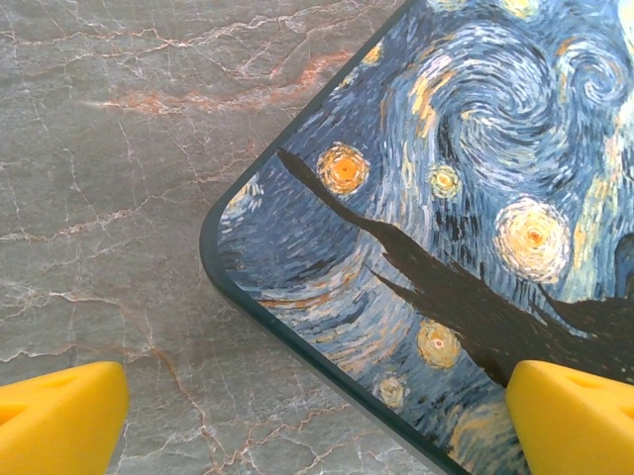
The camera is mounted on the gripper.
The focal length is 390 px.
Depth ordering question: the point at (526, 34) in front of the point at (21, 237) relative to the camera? yes
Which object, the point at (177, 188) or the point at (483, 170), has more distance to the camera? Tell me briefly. The point at (177, 188) is the farther one.
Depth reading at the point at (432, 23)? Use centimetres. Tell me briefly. Looks like 11.0 cm.
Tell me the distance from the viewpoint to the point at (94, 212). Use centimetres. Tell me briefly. The depth is 15.2 cm.
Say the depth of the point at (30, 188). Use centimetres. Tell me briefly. 14.9 cm from the camera.
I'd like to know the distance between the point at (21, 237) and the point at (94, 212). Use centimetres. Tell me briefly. It's about 2.7 cm.
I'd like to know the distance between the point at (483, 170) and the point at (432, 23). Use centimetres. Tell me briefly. I get 4.6 cm.
